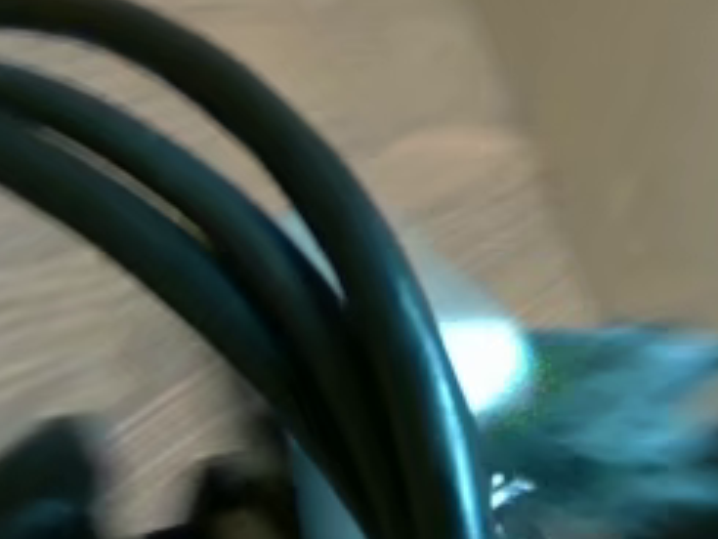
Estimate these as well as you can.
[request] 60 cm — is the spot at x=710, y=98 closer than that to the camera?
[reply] Nope.
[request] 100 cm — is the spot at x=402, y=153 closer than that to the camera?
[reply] Yep.
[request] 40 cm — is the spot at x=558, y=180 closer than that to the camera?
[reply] Nope.
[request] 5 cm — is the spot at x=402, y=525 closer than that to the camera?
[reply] Nope.
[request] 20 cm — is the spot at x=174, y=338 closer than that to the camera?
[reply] Nope.
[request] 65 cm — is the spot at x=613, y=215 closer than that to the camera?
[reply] Nope.
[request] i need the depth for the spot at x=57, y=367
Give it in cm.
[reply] 43.5 cm.
